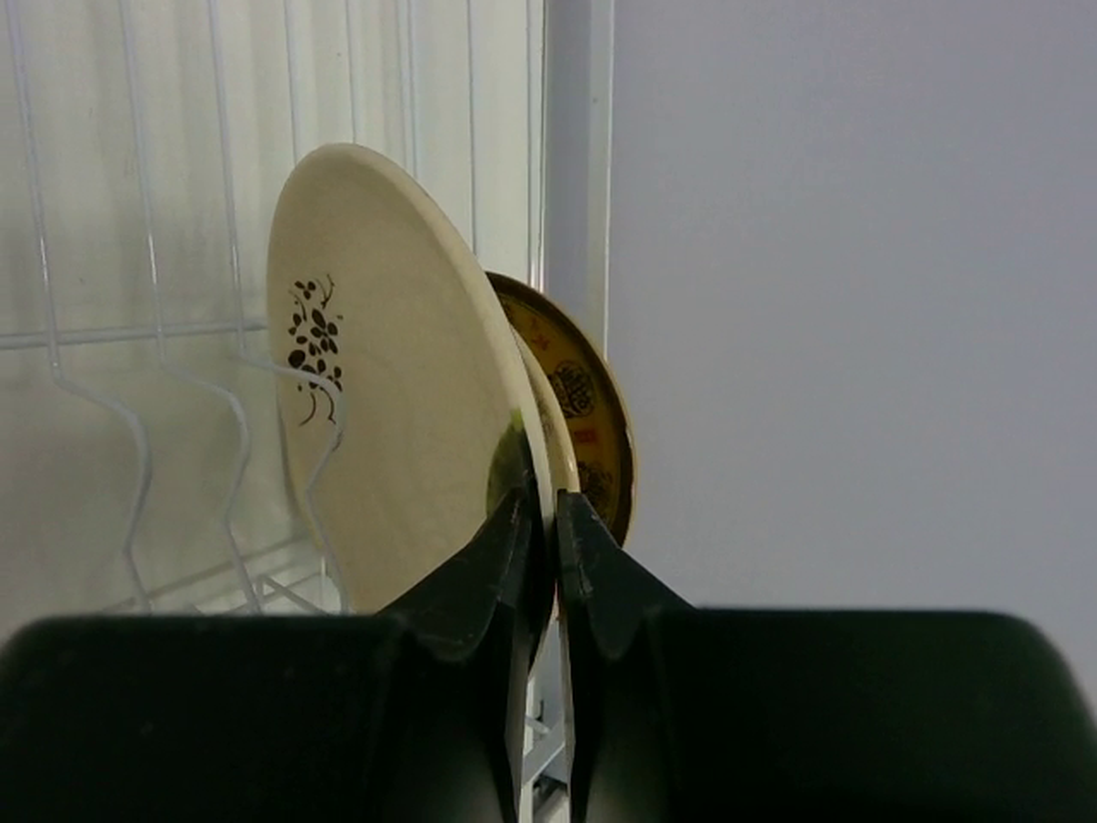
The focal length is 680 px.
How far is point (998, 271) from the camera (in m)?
0.38
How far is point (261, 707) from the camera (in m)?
0.03
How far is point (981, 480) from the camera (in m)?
0.40
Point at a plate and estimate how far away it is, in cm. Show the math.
Position in the image: (585, 386)
Edge pixels: (535, 290), (631, 510)
Span in the image = √((631 − 535)² + (510 − 290)²) = 240 px
True span ≈ 9.0 cm
Depth = focal length × true span ÷ span in the image = 680 × 9.0 ÷ 240 = 25.5 cm
